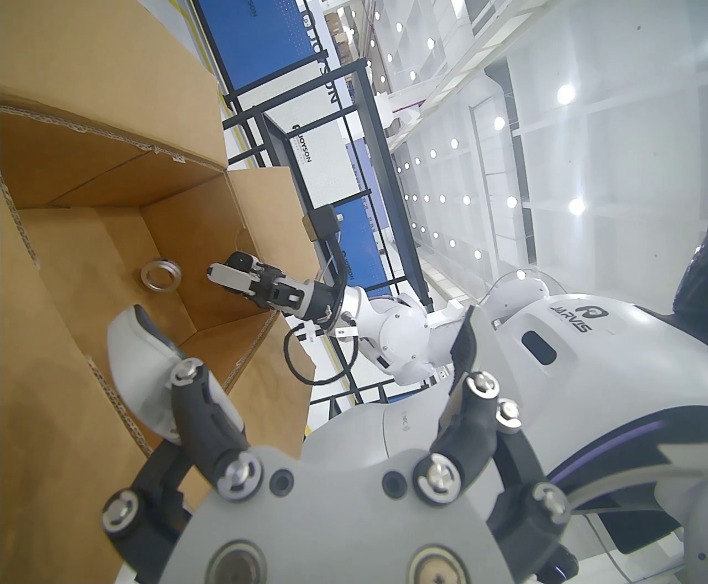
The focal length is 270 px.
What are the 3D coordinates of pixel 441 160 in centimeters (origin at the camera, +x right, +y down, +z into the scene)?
(243.8, -321.2, 615.9)

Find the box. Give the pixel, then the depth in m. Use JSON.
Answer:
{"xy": [111, 233], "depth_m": 0.339}

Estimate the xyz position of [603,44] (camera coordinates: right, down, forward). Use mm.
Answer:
(3708, -3531, 3138)

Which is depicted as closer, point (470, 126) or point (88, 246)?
point (88, 246)

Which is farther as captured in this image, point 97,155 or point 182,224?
point 182,224

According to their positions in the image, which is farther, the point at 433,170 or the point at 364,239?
the point at 433,170

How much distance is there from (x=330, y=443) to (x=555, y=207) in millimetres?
5739

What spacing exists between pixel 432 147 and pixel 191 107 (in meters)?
7.185

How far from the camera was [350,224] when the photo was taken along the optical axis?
121.01 inches

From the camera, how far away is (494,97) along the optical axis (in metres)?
4.568

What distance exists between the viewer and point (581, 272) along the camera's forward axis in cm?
436.3

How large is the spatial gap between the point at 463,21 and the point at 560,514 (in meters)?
6.374

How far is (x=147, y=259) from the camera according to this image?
0.390 metres

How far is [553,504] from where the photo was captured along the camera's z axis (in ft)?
0.195

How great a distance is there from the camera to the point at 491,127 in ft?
15.884

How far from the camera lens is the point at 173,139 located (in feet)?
0.832

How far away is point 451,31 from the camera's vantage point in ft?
13.781

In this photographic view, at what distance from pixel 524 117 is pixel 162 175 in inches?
232.05
